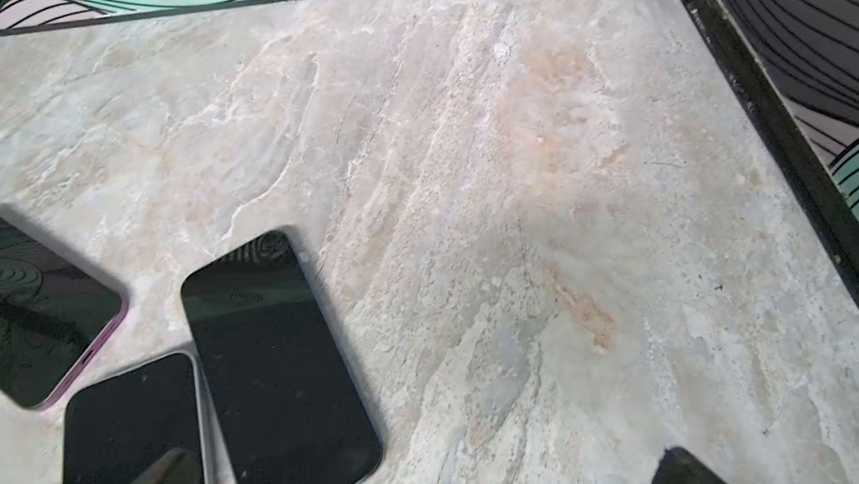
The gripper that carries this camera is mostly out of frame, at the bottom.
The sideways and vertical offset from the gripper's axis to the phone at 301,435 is 5.9 cm left and 11.3 cm down.
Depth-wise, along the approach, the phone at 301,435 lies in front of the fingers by 10.0 cm.
